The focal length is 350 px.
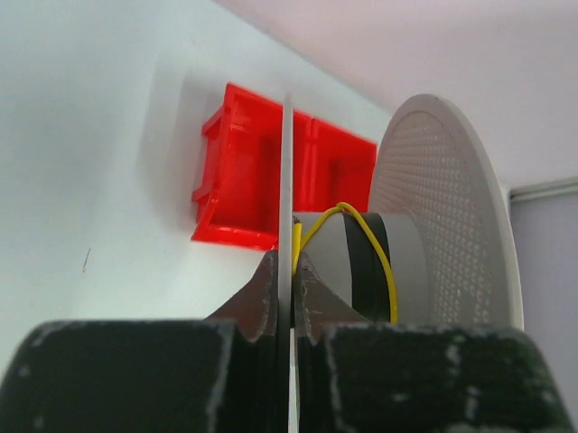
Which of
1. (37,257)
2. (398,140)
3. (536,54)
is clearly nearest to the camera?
(398,140)

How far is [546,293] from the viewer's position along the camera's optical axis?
0.827 m

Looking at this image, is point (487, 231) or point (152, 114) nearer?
point (487, 231)

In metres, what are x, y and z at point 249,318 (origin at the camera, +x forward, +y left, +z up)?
(0.082, 0.010, -0.023)

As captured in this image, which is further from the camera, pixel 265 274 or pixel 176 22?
pixel 176 22

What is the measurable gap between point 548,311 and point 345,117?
67.2 centimetres

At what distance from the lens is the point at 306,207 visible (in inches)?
17.11

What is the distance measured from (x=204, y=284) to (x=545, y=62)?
0.577 metres

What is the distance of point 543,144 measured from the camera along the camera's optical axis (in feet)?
2.323

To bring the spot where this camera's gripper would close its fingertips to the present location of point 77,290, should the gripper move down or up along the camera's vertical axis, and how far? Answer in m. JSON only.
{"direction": "down", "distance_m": 0.055}

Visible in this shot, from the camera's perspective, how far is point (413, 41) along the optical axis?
0.515 m

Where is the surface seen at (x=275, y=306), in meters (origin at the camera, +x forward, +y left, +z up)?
(0.091, 0.004, -0.022)

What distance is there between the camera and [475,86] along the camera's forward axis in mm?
582

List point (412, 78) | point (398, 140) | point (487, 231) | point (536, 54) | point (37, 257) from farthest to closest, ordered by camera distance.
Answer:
point (412, 78)
point (536, 54)
point (37, 257)
point (398, 140)
point (487, 231)

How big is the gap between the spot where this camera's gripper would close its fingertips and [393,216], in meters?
0.063

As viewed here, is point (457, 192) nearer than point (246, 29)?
Yes

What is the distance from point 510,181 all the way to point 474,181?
2.986ft

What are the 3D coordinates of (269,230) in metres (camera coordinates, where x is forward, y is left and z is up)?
(0.485, 0.031, -0.015)

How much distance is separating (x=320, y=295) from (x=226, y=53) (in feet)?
1.574

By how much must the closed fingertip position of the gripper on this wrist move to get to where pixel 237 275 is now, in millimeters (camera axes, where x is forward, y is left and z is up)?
(306, 68, -55)

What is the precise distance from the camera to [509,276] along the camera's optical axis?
102 millimetres

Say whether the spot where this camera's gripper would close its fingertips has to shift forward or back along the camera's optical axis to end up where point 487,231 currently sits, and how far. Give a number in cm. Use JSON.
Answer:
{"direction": "back", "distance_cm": 3.8}

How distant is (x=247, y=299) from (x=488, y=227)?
7.8 cm

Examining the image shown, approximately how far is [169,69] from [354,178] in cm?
29.7

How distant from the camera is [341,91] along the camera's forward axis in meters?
0.609

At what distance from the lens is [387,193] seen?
0.665 feet

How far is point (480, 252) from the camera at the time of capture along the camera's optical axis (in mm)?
114
